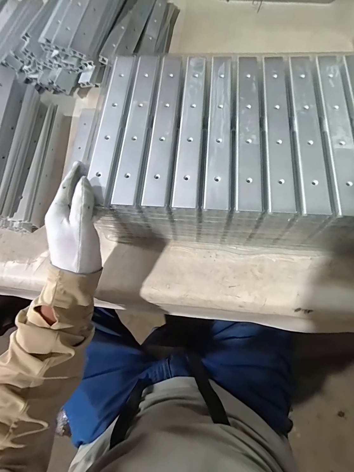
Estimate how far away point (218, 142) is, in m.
0.315
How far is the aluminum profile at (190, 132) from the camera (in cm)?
32.4
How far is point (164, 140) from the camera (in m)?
0.320
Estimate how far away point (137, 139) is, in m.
0.325
